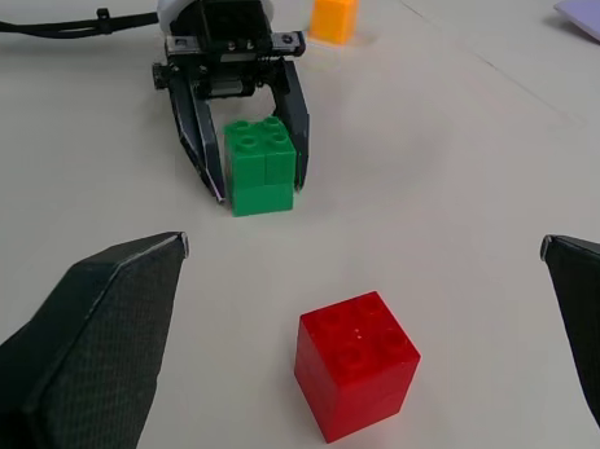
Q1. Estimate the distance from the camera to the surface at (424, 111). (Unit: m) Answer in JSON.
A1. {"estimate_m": 0.352}

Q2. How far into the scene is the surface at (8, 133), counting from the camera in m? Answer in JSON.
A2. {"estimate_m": 0.293}

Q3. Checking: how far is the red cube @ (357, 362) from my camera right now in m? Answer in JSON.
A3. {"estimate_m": 0.159}

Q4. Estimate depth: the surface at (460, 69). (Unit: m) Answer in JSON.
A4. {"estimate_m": 0.413}

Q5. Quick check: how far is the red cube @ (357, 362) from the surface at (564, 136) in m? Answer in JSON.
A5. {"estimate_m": 0.270}

